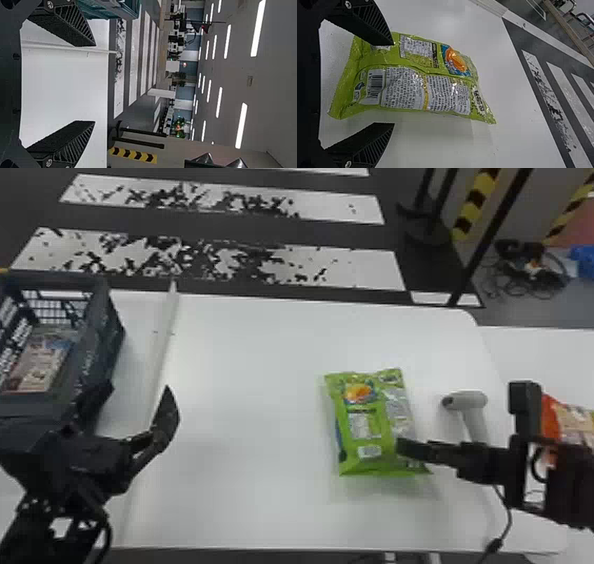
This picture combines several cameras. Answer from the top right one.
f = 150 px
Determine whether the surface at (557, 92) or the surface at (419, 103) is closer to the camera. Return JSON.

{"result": "surface at (419, 103)"}

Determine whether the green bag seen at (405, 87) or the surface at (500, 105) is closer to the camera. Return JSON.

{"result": "green bag seen at (405, 87)"}

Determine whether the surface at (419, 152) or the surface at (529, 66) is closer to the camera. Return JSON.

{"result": "surface at (419, 152)"}

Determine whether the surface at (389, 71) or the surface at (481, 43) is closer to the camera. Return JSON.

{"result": "surface at (389, 71)"}

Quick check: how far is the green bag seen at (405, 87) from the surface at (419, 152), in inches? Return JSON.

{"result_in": 3.9}

